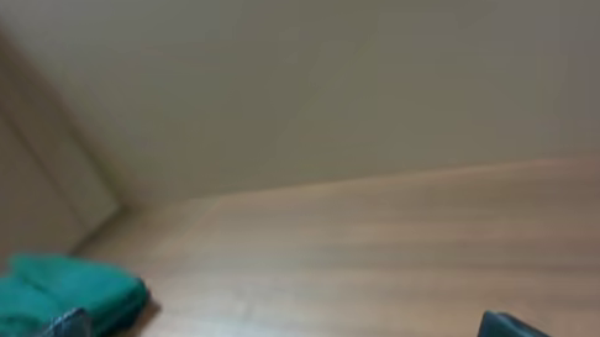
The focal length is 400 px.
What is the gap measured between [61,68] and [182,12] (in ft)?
1.270

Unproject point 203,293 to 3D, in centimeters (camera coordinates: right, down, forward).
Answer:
(-14.8, 19.1, 60.5)

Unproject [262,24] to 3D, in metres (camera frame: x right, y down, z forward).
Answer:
(-0.060, -0.229, 0.643)

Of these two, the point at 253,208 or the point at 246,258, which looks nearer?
the point at 246,258

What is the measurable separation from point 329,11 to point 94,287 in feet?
1.766

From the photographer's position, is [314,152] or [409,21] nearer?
[409,21]

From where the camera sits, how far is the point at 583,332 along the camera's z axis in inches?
13.53

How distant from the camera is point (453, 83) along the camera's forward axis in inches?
22.77

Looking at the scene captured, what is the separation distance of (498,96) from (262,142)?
0.415m

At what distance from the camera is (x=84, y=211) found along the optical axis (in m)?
1.003

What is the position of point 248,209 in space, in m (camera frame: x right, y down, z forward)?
(-0.102, 0.082, 0.801)

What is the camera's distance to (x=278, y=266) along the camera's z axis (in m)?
0.594

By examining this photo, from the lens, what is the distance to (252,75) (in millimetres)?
705

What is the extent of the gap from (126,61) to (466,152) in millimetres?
657

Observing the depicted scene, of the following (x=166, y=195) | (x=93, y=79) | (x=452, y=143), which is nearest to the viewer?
(x=452, y=143)

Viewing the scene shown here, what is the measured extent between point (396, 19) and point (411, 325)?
1.306 feet

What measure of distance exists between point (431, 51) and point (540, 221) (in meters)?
0.265

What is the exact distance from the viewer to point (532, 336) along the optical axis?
0.077m

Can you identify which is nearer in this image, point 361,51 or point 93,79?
point 361,51

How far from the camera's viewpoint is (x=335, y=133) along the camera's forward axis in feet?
2.318

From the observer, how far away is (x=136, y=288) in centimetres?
59.9

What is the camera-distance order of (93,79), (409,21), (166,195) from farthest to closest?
(166,195)
(93,79)
(409,21)

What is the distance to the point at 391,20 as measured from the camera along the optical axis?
0.564 metres
